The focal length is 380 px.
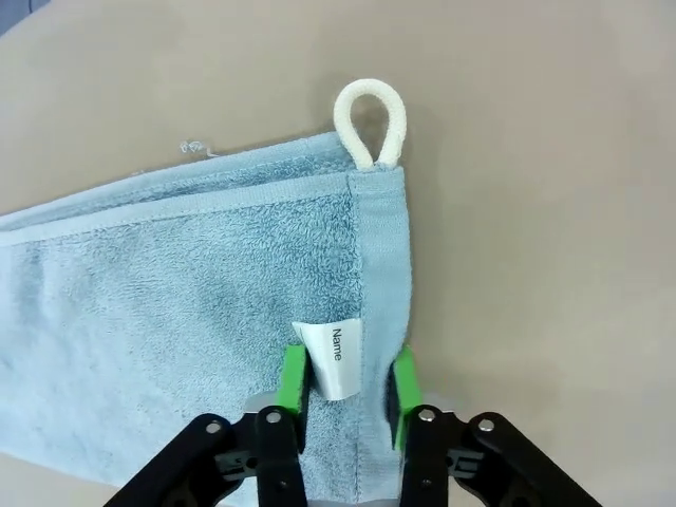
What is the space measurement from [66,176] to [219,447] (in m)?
0.138

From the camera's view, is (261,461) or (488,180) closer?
(261,461)

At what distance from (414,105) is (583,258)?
9.3cm

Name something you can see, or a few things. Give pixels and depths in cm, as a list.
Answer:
- towel (191,275): 14.4 cm

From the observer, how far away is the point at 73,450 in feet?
0.619

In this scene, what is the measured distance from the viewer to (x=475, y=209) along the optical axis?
135mm

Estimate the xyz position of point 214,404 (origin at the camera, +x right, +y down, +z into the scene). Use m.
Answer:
(-0.057, 0.064, 0.159)

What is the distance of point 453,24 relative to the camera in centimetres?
11.7

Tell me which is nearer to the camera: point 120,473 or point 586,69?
point 586,69

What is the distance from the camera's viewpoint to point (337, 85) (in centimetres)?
12.6

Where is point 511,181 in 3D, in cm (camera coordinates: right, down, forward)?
(6.4, -3.1, 13.1)

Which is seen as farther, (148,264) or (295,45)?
(148,264)

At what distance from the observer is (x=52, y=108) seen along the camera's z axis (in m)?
0.132

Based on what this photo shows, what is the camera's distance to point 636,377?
15.1 cm

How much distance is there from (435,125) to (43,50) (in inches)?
7.41

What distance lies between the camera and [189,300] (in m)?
0.147

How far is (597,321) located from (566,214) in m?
0.054

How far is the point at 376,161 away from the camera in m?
0.132
